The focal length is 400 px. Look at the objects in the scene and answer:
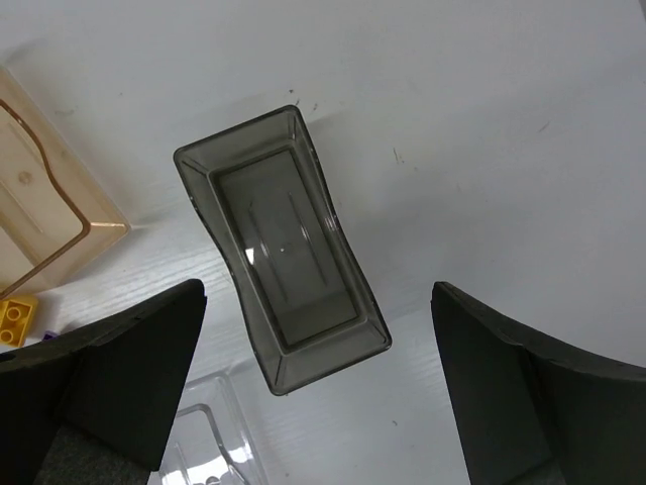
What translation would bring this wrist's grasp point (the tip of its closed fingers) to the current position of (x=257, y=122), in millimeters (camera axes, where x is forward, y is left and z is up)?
(85, 38, 88)

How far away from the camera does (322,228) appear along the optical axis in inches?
11.79

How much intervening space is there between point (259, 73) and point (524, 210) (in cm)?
23.2

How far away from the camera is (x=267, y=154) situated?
29.5 cm

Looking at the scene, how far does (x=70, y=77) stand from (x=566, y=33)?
0.385 m

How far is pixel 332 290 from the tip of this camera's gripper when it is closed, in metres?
0.153

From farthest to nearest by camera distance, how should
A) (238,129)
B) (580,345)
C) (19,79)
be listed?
(580,345) → (19,79) → (238,129)

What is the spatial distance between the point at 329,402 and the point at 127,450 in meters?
0.226

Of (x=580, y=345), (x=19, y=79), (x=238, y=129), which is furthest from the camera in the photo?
(x=580, y=345)

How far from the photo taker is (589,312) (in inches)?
12.53

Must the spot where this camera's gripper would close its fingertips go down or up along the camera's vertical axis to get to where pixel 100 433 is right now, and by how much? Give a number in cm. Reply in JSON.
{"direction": "down", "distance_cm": 2.3}

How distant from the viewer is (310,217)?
0.982ft

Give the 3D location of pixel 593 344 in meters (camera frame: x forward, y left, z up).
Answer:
(0.319, -0.212, -0.085)

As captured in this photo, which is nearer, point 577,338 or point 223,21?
point 223,21

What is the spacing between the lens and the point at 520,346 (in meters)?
0.086

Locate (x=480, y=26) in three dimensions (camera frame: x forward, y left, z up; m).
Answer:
(0.310, -0.118, 0.168)

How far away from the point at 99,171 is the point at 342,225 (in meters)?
0.185

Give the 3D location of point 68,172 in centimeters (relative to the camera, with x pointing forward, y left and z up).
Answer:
(28.9, 19.5, 5.0)

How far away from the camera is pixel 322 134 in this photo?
0.991 feet

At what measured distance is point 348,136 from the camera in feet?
0.995

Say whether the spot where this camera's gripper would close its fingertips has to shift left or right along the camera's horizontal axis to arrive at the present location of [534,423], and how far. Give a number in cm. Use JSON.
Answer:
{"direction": "right", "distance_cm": 4.4}

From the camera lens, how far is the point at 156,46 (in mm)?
292

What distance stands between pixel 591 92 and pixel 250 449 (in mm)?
390

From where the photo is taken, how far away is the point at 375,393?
306 millimetres

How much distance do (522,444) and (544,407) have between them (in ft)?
0.046

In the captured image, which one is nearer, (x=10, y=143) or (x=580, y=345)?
(x=10, y=143)

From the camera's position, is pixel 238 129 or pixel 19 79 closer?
pixel 238 129
